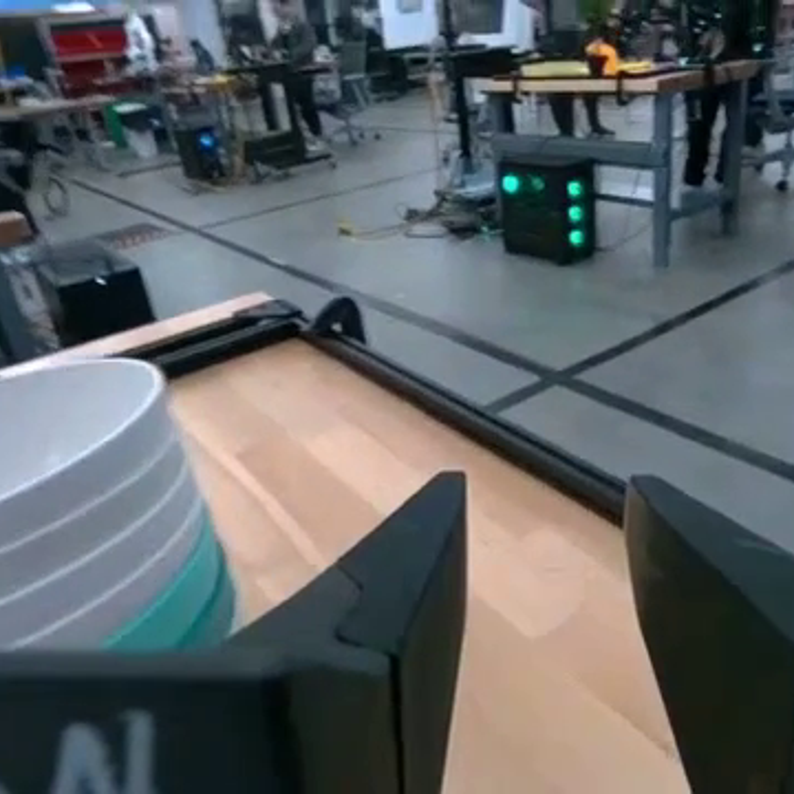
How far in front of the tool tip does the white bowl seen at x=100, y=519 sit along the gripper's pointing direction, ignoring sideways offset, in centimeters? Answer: Something like 10.3 cm.
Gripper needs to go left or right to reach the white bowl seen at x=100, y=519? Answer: Left.
